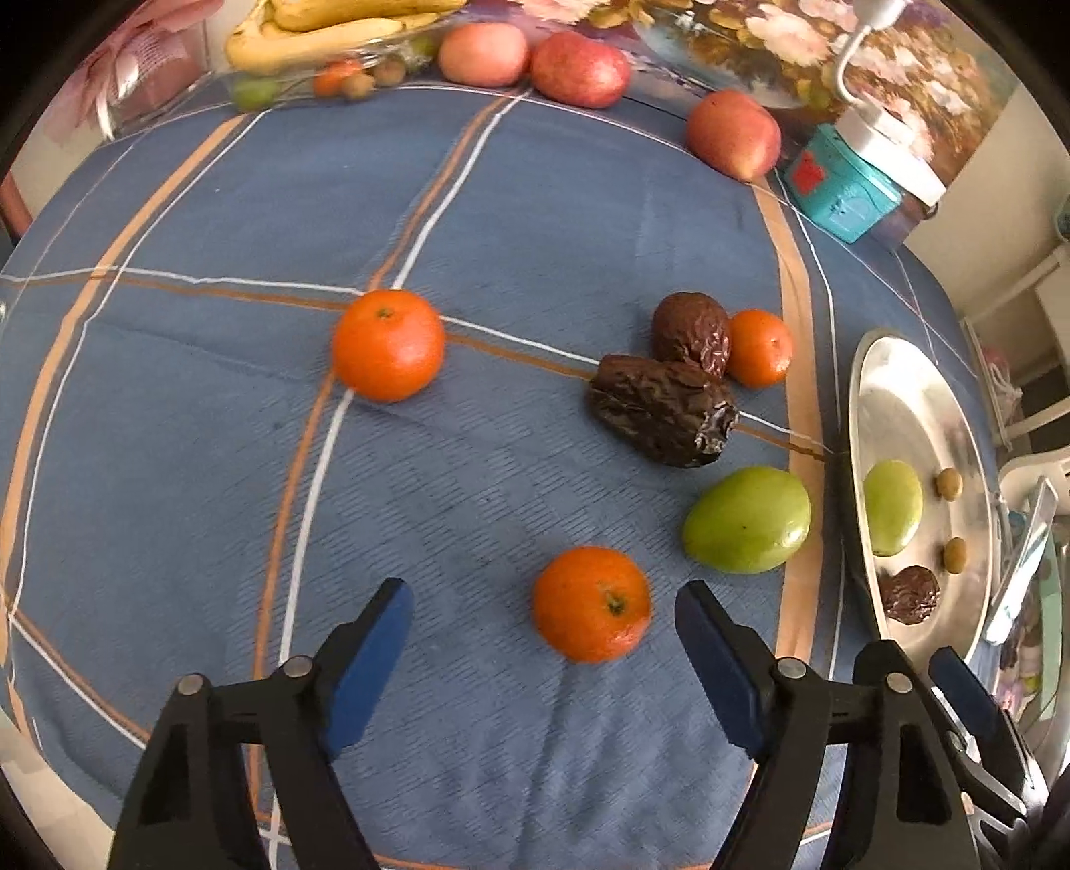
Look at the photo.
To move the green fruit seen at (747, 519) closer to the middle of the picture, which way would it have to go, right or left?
Left.
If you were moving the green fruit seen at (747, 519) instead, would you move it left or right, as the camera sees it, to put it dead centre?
Left.
